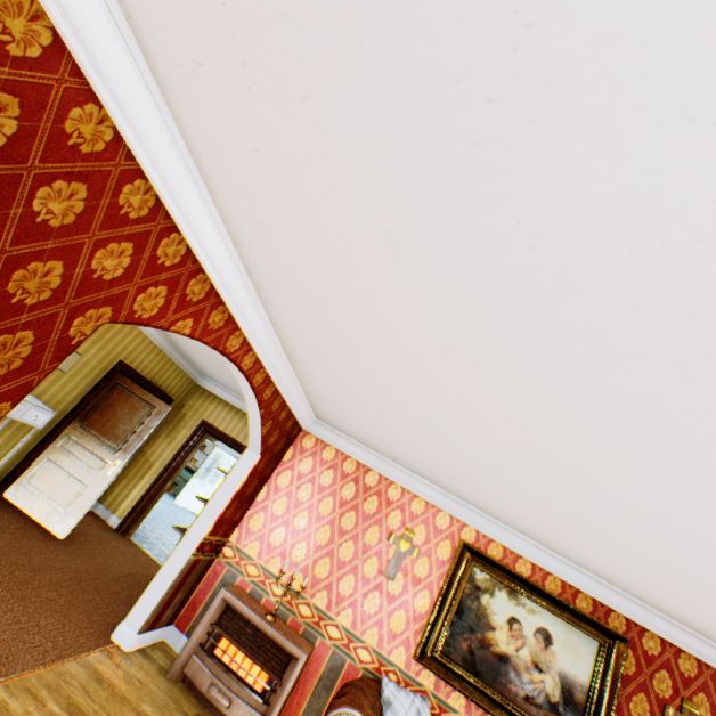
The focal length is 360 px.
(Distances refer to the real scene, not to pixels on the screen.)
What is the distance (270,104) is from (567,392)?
1.87 meters

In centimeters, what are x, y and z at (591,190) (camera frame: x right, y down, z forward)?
(68, -49, 106)

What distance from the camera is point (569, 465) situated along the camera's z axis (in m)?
2.49

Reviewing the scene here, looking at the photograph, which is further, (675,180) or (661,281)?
(661,281)

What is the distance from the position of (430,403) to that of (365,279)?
4.18 feet

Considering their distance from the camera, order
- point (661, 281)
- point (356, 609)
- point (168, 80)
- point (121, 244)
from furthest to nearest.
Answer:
1. point (356, 609)
2. point (121, 244)
3. point (168, 80)
4. point (661, 281)

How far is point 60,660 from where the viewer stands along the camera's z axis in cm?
313

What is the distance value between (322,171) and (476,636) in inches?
198

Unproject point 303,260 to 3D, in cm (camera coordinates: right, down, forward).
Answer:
(-32, -58, 216)

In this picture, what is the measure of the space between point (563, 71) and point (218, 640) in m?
5.40

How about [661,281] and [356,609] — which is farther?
[356,609]

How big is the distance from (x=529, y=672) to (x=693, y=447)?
384 cm

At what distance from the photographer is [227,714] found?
11.9 ft

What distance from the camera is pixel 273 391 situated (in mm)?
4174

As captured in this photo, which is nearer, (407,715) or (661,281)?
(661,281)

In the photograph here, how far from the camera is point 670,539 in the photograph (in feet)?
8.47

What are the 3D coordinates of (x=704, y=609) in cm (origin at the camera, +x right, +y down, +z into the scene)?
(315, 229, 335)

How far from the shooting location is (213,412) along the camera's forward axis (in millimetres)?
7764

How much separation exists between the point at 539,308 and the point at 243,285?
209 centimetres

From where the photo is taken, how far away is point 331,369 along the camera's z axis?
11.3 ft

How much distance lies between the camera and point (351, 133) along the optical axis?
1318mm

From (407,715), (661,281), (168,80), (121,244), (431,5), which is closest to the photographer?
(431,5)

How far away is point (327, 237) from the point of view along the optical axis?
1872mm
